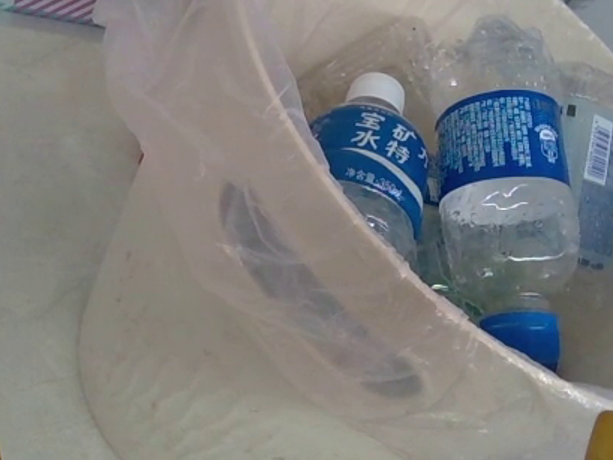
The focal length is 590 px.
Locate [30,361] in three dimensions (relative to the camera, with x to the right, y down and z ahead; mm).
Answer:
(-179, 85, 374)

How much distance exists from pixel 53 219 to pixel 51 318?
0.080 m

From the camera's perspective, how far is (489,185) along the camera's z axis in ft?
0.806

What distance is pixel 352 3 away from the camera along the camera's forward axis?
337mm

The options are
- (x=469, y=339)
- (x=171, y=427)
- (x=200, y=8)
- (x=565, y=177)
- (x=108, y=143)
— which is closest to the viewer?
(x=469, y=339)

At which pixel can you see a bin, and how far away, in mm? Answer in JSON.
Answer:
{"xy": [191, 342], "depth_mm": 238}

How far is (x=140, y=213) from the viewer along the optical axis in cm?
26.9

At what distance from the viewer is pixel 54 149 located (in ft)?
1.526

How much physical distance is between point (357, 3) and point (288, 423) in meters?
0.235

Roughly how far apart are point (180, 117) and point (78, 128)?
0.348 metres

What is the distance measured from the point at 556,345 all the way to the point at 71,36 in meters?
0.493

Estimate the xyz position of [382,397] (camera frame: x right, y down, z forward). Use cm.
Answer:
(2.3, 5.1, 18.2)

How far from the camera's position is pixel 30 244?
1.360ft

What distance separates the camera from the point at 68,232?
0.434 metres

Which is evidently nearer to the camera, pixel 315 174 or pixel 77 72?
pixel 315 174

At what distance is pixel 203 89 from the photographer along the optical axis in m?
0.173

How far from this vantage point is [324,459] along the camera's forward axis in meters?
0.246
